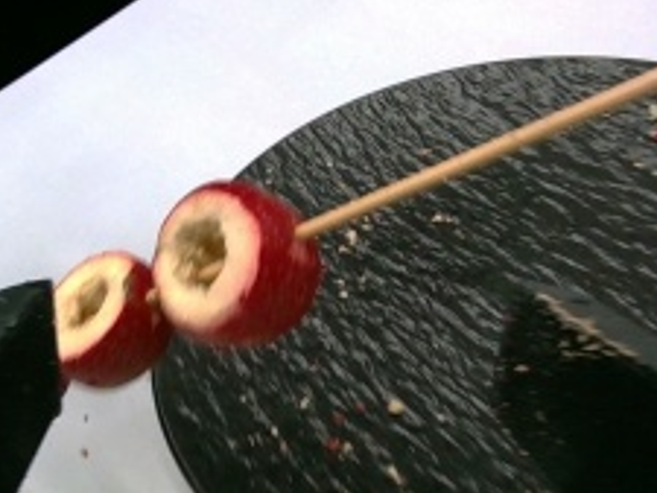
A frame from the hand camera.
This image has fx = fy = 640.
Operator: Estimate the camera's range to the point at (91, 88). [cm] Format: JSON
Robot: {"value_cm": 41.9}
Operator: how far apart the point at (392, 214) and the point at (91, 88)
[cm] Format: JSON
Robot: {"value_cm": 27.6}
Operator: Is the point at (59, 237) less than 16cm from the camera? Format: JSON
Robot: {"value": false}
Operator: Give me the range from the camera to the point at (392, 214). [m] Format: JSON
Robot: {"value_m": 0.236}
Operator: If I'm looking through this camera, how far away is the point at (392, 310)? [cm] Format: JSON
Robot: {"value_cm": 20.5}
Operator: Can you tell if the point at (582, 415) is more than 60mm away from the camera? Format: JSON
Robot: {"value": true}
